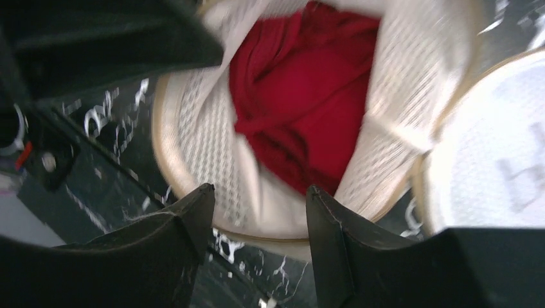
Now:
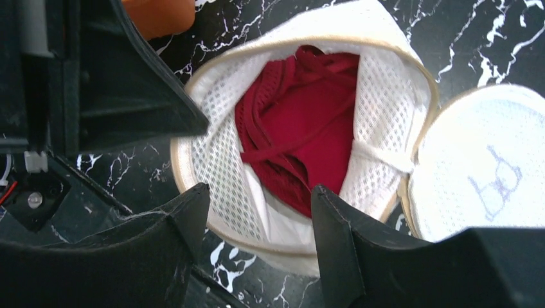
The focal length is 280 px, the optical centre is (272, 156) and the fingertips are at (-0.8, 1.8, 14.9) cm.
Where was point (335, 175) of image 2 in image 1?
[340, 153]
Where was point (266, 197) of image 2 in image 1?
[261, 173]
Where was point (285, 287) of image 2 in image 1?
[285, 261]
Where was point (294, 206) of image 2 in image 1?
[290, 183]
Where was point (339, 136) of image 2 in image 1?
[348, 107]
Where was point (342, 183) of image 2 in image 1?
[347, 163]
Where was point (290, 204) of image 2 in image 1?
[287, 181]
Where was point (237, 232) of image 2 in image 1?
[228, 219]
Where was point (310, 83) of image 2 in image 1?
[318, 45]
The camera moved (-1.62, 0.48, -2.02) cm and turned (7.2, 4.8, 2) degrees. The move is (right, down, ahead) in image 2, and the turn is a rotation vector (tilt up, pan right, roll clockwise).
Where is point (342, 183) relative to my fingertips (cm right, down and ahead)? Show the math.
In image 1: (347, 163)
Lens distortion: small
Corrected for the turn = (347, 163) rotated by (-7.2, -4.8, -2) degrees = (324, 196)
Parallax in x = 324 - 342 = -18 px
Pixels from centre = 324 - 272 = 52 px
Depth = (focal length × move right - pixels from centre × move ahead) / parallax = (280 × (-1.62) - 52 × (-2.02)) / (-18) = (-453.6 - (-105.04)) / (-18) = -348.56 / (-18) = 19.4 cm
Right of the camera = (x - centre x) × depth / focal length = (342 - 272) × 19.4 / 280 = 4.8 cm
Down from the camera = (y - centre y) × depth / focal length = (183 - 156) × 19.4 / 280 = 1.9 cm
From the fingertips = (right, down, depth) - fingertips = (4.8, 1.9, 19.4) - (-0.8, 1.8, 14.9) = (5.6, 0.1, 4.5) cm
Between the fingers? no
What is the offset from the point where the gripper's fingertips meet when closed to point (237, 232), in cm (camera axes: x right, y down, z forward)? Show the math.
In image 1: (228, 219)
Lens distortion: small
Corrected for the turn = (228, 219) rotated by (-7.2, -4.8, -2) degrees = (204, 261)
Parallax in x = 204 - 237 = -33 px
Pixels from centre = 204 - 272 = -68 px
Depth = (focal length × move right - pixels from centre × move ahead) / parallax = (280 × (-1.62) - (-68) × (-2.02)) / (-33) = (-453.6 - 137.36) / (-33) = -590.96 / (-33) = 17.9 cm
Right of the camera = (x - centre x) × depth / focal length = (237 - 272) × 17.9 / 280 = -2.2 cm
Down from the camera = (y - centre y) × depth / focal length = (232 - 156) × 17.9 / 280 = 4.9 cm
From the fingertips = (right, down, depth) - fingertips = (-2.2, 4.9, 17.9) - (-0.8, 1.8, 14.9) = (-1.4, 3.1, 3.0) cm
Between the fingers? no
